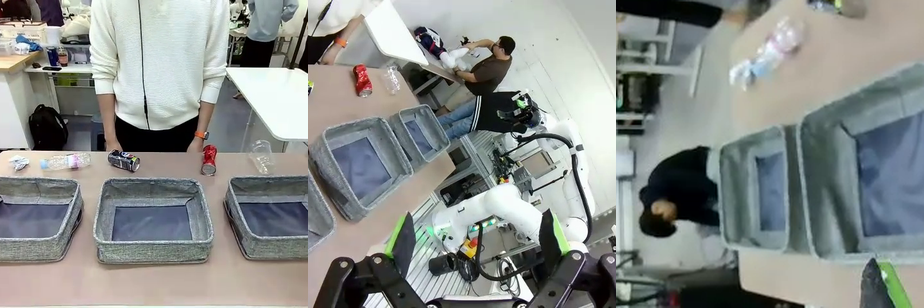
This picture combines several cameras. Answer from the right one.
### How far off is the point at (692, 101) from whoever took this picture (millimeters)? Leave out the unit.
4319

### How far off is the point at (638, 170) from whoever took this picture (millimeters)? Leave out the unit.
6419

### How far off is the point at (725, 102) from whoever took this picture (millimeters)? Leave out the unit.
3562

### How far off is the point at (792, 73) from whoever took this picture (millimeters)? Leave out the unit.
948

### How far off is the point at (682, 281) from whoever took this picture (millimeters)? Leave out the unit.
2090

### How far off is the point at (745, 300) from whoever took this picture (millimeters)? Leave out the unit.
2122

